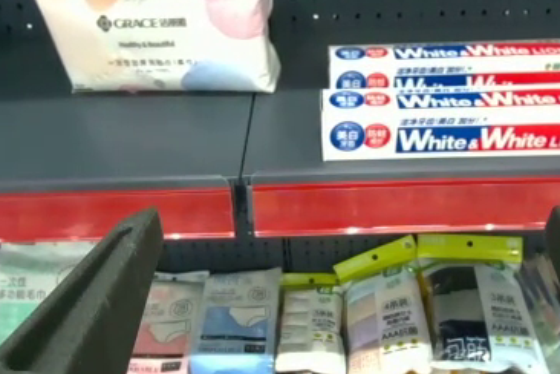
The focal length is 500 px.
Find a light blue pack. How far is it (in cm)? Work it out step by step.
Pixel: (233, 344)
Endpoints: (204, 325), (274, 330)
Size in pixels = sqrt((274 - 204)^2 + (330 - 325)^2) = 70 px
True size ≈ 10.4 cm
Depth = focal length * true size / size in pixels = 500 * 10.4 / 70 = 74.3 cm
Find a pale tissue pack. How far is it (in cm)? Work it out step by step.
Pixel: (155, 28)
Endpoints: (49, 29), (266, 29)
Size in pixels = 266 - 49 = 217 px
True size ≈ 19.1 cm
Depth = focal length * true size / size in pixels = 500 * 19.1 / 217 = 44.0 cm
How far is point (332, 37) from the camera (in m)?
0.565
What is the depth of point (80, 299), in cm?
9.6
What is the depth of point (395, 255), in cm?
77.1
